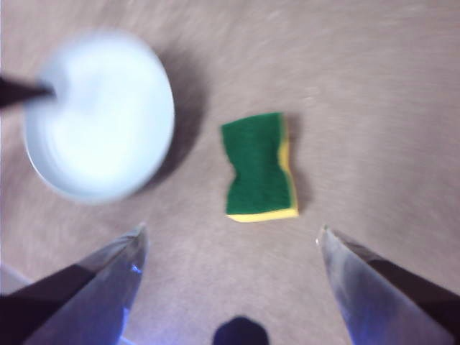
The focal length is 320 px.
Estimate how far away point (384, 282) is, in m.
0.087
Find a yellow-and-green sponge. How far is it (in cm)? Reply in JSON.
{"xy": [259, 167], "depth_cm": 31.0}
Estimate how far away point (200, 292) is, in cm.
33.4
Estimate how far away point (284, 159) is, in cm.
32.5
